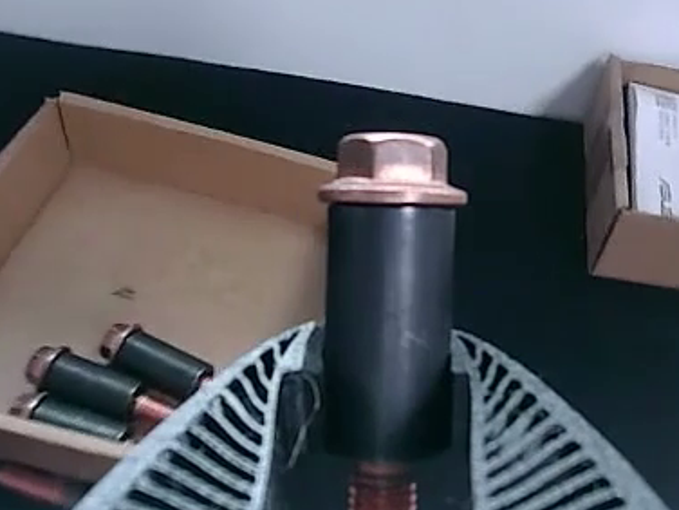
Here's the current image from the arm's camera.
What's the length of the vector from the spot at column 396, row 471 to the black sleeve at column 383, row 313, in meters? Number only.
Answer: 0.024
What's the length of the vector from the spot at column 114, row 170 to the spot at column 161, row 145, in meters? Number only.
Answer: 0.032
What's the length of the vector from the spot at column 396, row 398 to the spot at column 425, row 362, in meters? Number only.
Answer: 0.007
